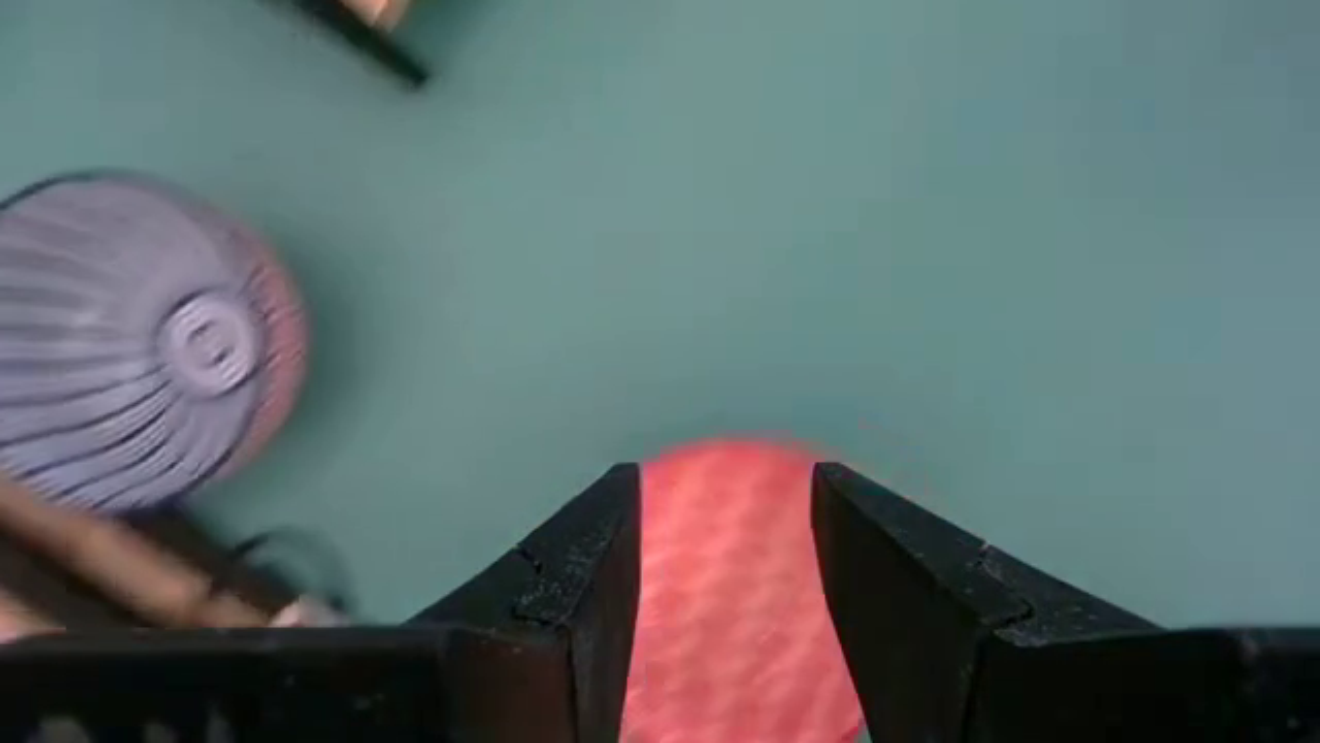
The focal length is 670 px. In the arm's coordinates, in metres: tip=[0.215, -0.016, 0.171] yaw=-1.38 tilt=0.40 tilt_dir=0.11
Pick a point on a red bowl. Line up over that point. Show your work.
Red bowl: pixel (727, 589)
Going straight down, the gripper lands at: (684, 450)
Error right in the image: about 0.016 m
Error up in the image: about -0.052 m
Image right, in the arm's axes = (cos(yaw), sin(yaw)) = (cos(-1.38), sin(-1.38)) = (0.190, -0.982)
Image up, in the arm's axes = (-sin(yaw), cos(yaw)) = (0.982, 0.190)
Move = error right * image right + error up * image up = 0.016 * (0.190, -0.982) + (-0.052) * (0.982, 0.190) = (-0.048, -0.026) m
Target = tip + move = (0.215, -0.016) + (-0.048, -0.026) = (0.167, -0.042) m
Length of the move = sqrt((-0.048)^2 + (-0.026)^2) = 0.055 m
Already lined up (within 0.02 m)? 0.055 >= 0.02, so no
